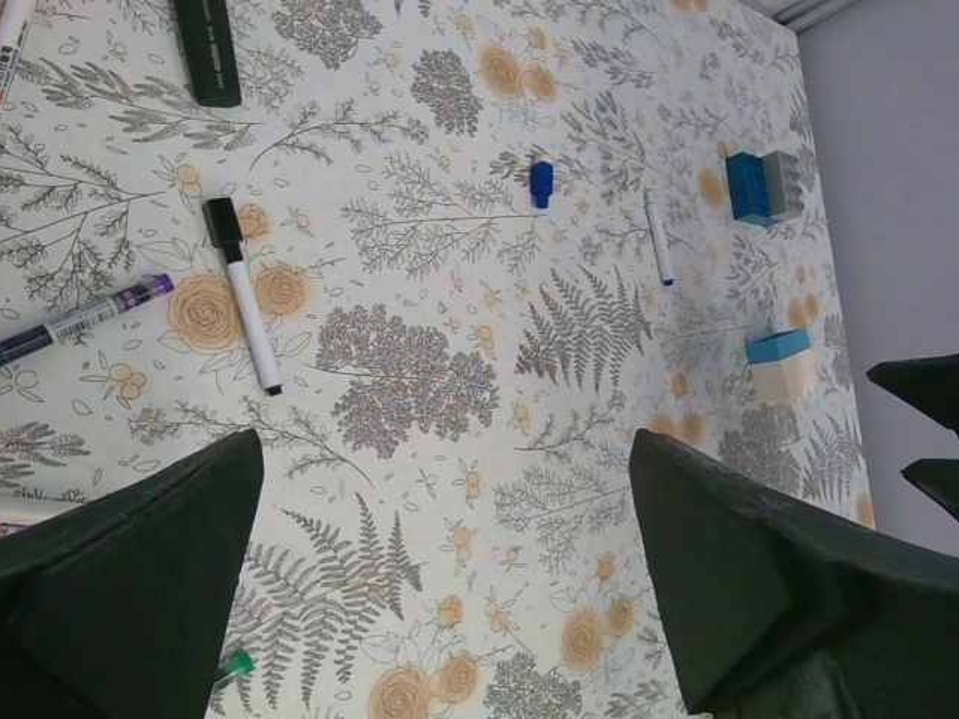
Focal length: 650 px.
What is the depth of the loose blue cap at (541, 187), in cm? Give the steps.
Physical size ≈ 3.5 cm
Endpoints: (541, 161), (541, 208)
Apparent size = 208 - 161 = 47 px
Depth = focal length · physical size / apparent size = 650 · 3.5 / 47 = 48.4 cm
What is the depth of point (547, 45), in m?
0.511
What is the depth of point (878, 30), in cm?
73.8
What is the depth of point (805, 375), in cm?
62.0
